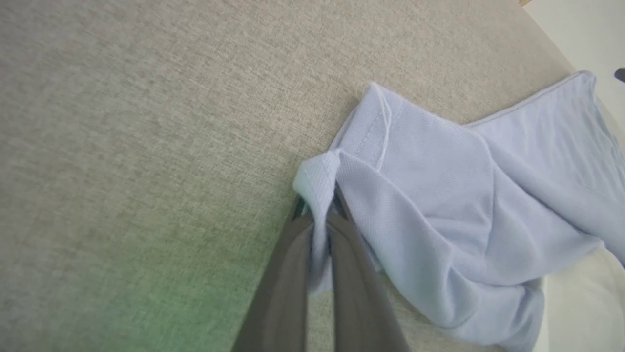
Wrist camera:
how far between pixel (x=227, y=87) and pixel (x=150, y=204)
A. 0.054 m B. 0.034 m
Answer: A.
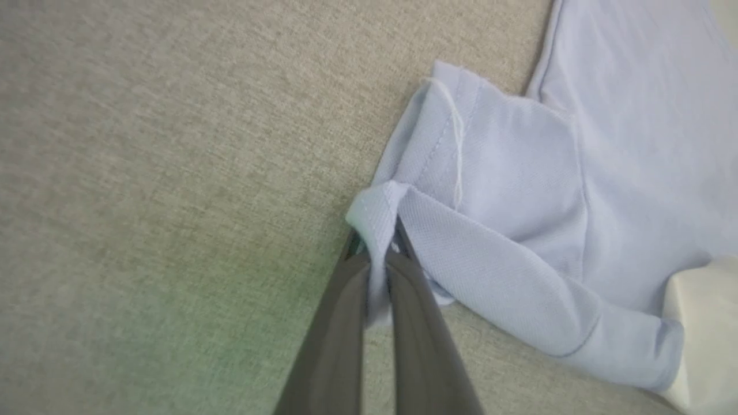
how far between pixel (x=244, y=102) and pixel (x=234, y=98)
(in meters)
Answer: 0.003 m
